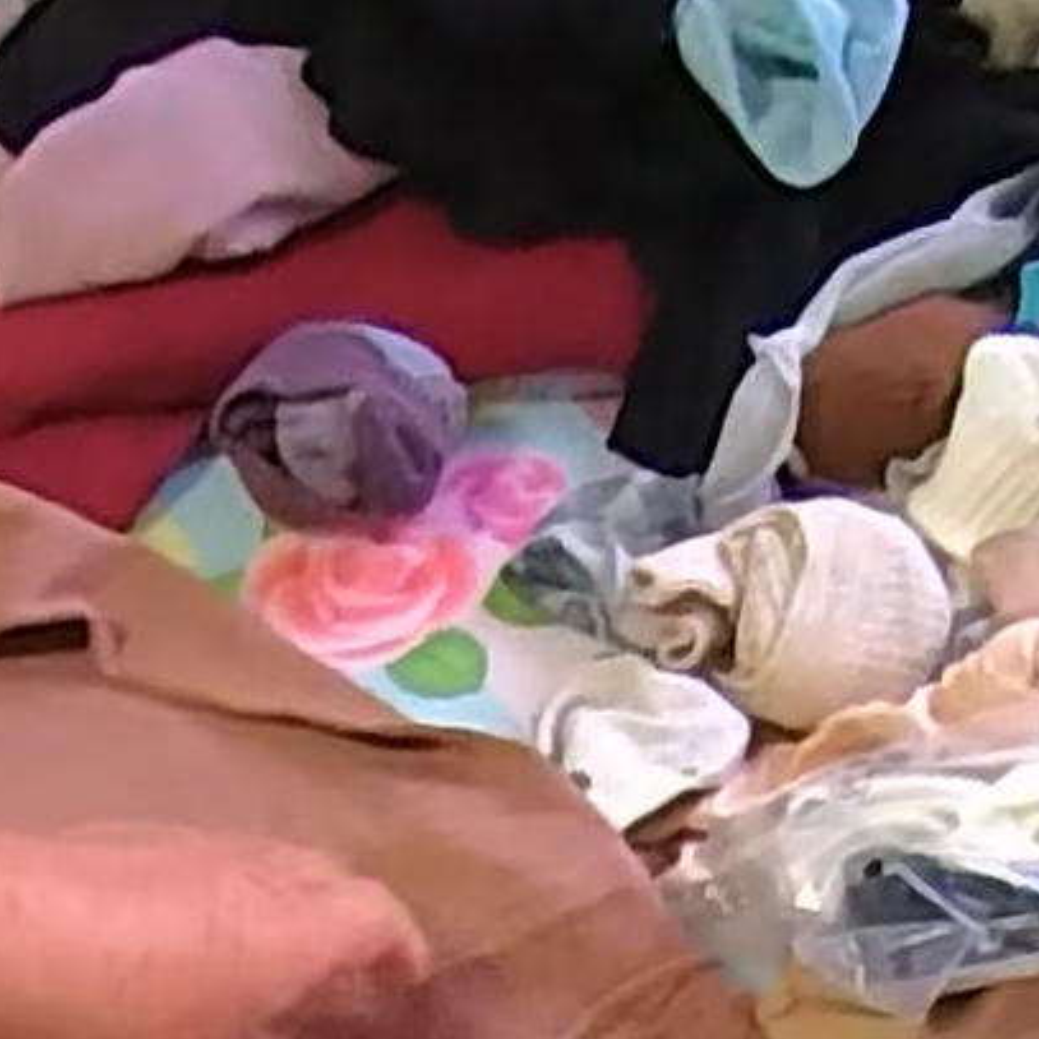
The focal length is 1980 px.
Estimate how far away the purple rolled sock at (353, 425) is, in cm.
70.6
